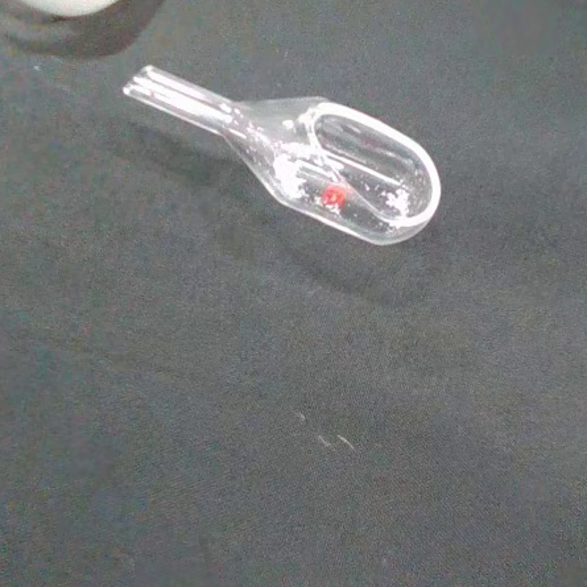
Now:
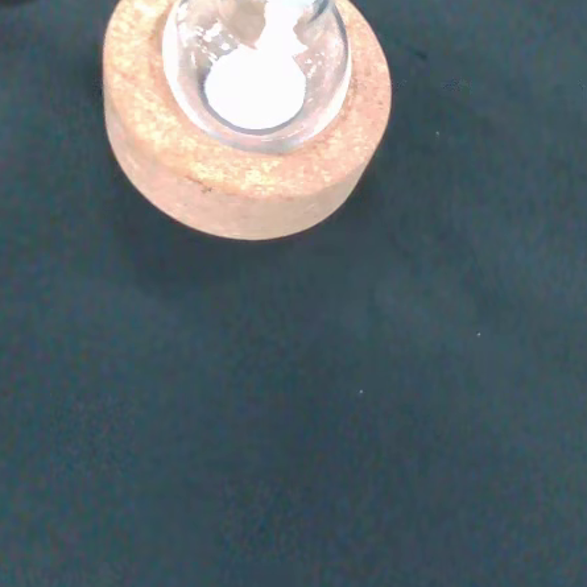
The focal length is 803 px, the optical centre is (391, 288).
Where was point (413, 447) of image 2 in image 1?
out of view
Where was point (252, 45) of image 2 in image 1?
out of view
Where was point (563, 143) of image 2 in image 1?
[44, 306]
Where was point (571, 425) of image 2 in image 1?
out of view
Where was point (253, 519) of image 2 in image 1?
out of view
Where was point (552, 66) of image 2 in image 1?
[38, 214]
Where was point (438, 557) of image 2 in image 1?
out of view
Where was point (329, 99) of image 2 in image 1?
out of view
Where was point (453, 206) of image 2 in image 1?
out of view
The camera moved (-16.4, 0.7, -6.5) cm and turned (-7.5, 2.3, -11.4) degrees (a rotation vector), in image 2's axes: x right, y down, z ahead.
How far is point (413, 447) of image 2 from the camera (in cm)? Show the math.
In image 1: out of view, so can't triangulate
Depth ≈ 23.2 cm
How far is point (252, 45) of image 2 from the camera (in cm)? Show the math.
In image 1: out of view, so can't triangulate
Depth ≈ 19.9 cm
